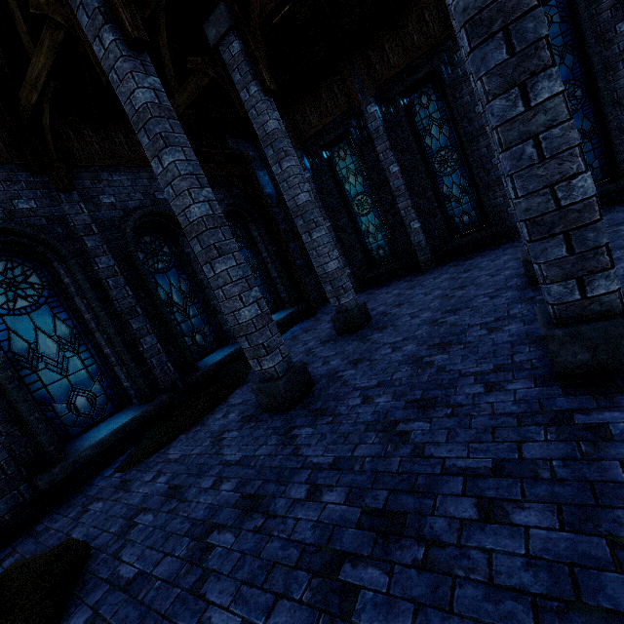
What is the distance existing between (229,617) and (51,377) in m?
5.83

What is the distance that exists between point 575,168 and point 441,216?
8324 millimetres

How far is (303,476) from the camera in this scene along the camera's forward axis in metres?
3.23

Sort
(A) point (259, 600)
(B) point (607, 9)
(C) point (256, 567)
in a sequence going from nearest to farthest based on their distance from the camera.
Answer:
(A) point (259, 600) → (C) point (256, 567) → (B) point (607, 9)

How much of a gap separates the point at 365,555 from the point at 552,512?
122 cm

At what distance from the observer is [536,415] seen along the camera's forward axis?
267cm

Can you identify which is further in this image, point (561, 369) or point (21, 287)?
point (21, 287)

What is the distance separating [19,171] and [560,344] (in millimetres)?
9016

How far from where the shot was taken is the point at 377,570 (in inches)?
79.6

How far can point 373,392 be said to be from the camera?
4.26 m

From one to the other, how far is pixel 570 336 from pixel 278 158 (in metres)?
6.21

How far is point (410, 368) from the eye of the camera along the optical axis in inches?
176

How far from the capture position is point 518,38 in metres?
2.33

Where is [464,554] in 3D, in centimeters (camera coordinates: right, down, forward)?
(93, 147, 190)

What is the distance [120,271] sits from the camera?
7016 mm

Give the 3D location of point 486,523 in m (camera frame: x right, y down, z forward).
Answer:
(1.12, 1.36, 2.02)

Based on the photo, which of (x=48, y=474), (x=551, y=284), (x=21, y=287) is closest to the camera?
(x=551, y=284)

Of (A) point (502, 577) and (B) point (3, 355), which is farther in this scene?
(B) point (3, 355)

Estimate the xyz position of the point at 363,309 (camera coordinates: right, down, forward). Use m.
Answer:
(1.23, -0.06, 7.50)

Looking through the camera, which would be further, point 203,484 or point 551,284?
point 203,484

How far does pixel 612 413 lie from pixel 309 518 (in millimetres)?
2530

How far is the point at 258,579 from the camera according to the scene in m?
2.33

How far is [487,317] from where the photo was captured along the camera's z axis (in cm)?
500
